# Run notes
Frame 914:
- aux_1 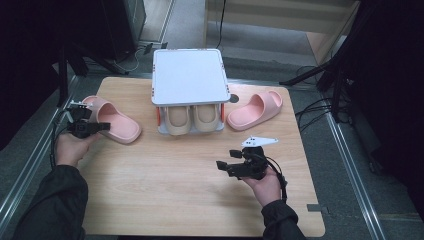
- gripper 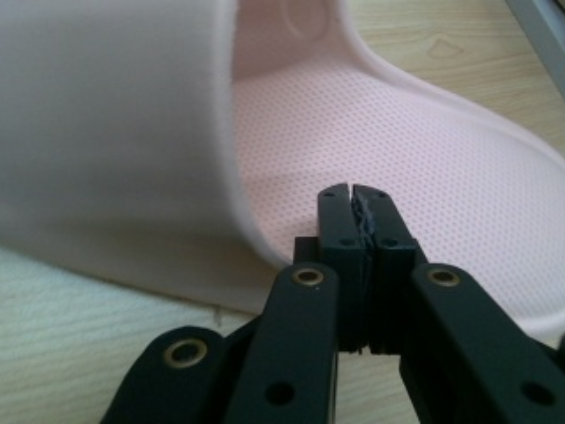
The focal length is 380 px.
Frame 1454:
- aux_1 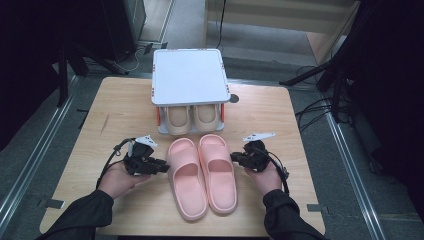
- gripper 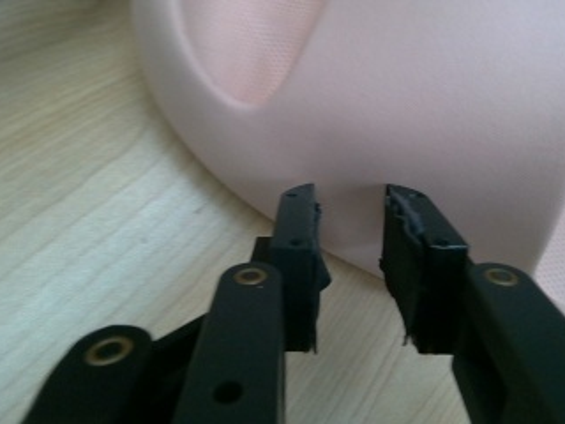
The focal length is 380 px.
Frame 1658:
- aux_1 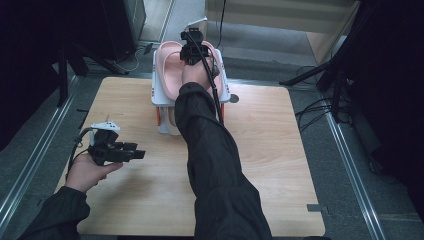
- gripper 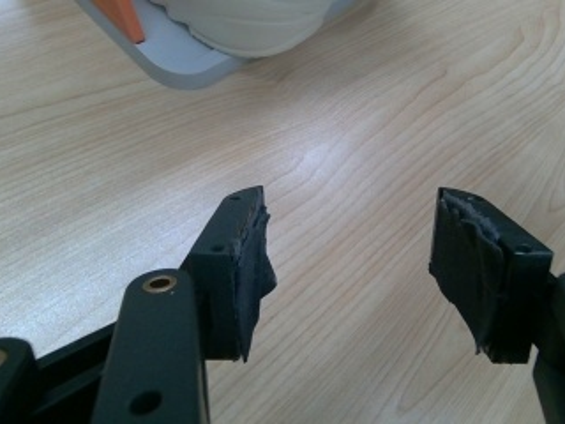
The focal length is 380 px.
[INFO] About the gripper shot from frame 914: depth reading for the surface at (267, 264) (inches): 3.8
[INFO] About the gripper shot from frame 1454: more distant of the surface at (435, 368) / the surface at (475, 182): surface at (435, 368)
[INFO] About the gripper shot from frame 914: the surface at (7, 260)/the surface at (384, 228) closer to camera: surface at (384, 228)
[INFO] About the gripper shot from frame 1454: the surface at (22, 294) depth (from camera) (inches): 4.6
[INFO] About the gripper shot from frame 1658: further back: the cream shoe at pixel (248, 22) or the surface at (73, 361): cream shoe at pixel (248, 22)
